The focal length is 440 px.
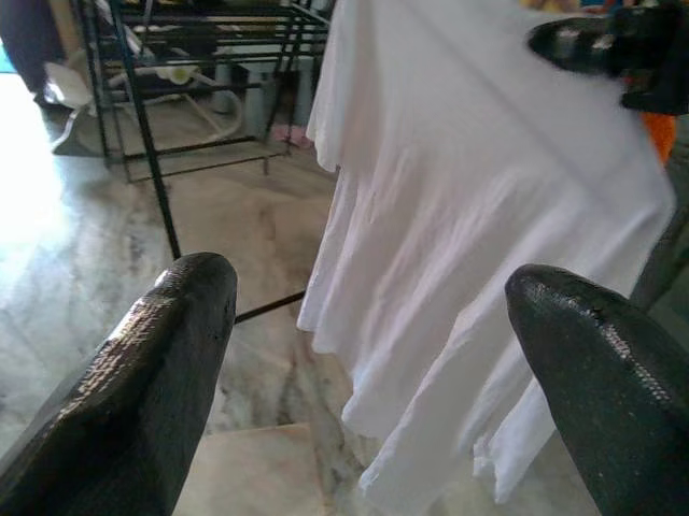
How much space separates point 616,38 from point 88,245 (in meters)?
1.203

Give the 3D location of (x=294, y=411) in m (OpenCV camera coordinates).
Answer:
(-0.106, 0.308, 0.864)

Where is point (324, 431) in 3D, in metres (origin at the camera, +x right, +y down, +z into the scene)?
(-0.045, 0.340, 0.842)

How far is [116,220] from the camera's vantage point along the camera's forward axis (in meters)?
1.205

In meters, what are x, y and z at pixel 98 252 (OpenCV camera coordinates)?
(-0.636, -0.012, 1.103)

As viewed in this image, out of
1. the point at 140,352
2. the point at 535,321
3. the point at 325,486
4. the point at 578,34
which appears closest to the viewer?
the point at 140,352

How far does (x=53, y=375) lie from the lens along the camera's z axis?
32.88 inches

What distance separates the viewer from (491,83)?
0.302 meters

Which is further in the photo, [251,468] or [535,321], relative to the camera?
[251,468]

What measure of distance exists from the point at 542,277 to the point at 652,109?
22.5 cm

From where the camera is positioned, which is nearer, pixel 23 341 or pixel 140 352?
pixel 140 352

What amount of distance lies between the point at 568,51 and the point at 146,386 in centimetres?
29.6

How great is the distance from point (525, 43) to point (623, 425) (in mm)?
283

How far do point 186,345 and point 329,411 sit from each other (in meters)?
0.859

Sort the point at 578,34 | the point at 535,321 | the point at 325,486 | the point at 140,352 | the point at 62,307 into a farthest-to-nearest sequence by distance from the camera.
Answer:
1. the point at 62,307
2. the point at 325,486
3. the point at 578,34
4. the point at 535,321
5. the point at 140,352

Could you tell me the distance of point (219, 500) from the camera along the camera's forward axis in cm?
72.7

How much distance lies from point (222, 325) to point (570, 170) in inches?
10.99

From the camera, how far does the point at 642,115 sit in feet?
0.866

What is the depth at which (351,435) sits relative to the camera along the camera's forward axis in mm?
843

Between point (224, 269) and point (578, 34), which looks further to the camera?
point (578, 34)

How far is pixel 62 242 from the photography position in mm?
1108

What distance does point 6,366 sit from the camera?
0.834m

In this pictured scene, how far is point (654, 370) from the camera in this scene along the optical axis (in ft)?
0.201
